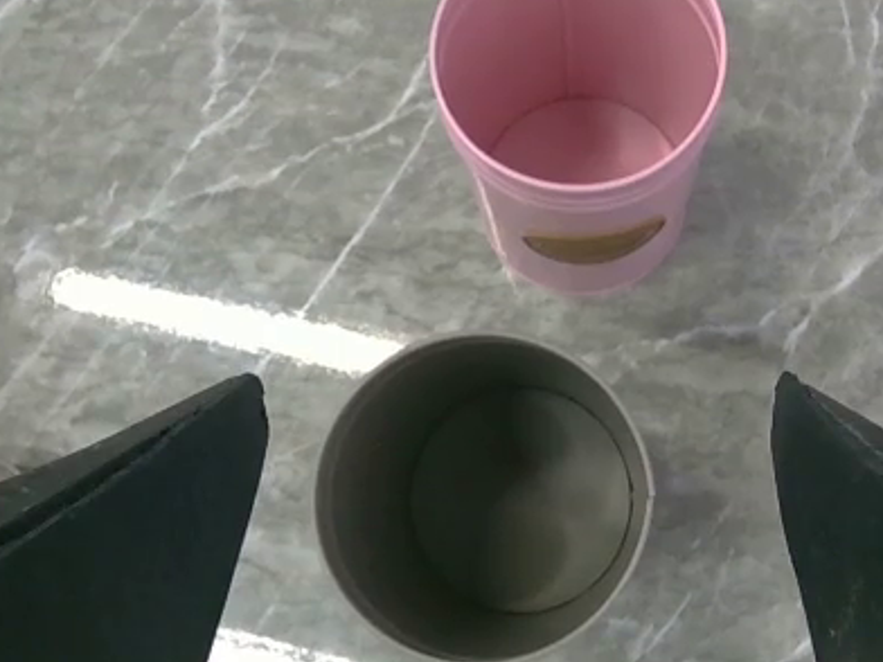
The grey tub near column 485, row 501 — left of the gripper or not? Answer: yes
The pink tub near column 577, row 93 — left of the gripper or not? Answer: no
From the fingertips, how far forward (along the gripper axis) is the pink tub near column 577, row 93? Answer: 28.8 centimeters
